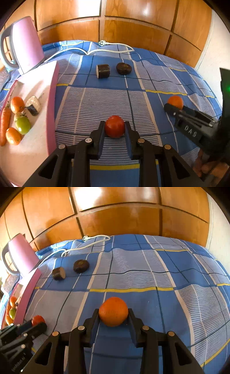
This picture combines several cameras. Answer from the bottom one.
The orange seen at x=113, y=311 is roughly 3.5cm across.
